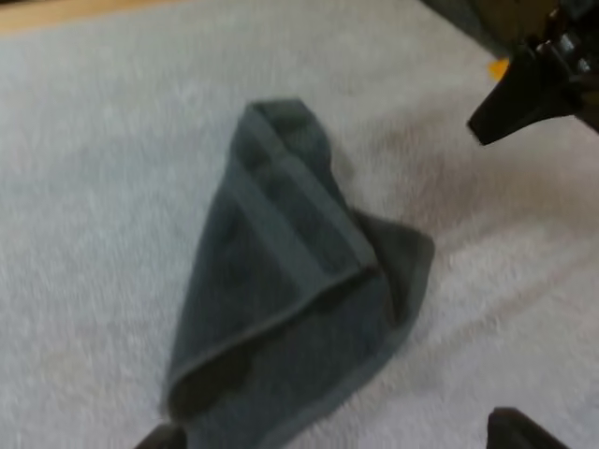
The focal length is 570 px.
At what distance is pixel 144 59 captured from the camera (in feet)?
1.979

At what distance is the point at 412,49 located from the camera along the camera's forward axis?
2.264ft

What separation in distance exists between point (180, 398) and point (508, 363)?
25.9cm

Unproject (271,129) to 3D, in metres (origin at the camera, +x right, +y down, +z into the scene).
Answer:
(-0.040, -0.104, 0.564)

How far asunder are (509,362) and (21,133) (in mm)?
468

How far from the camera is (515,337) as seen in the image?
47.9 cm

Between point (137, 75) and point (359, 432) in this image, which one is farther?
point (137, 75)

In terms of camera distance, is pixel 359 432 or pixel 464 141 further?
pixel 464 141

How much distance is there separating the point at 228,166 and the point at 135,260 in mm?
127

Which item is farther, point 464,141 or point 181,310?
point 464,141

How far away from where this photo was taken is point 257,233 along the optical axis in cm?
49.2

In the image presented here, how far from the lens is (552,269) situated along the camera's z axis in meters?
0.527

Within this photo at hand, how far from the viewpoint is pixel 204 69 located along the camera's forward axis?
1.998 ft

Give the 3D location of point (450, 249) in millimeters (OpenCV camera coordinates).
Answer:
(126, 14, 521)

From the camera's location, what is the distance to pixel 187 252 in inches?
18.75

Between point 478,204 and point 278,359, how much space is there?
258mm

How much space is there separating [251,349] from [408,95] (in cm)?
35.1

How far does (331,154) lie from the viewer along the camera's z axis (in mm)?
564

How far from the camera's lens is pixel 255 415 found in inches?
15.92

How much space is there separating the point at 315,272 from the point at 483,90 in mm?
337

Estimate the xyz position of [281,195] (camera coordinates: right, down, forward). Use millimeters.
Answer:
(-28, -36, 521)
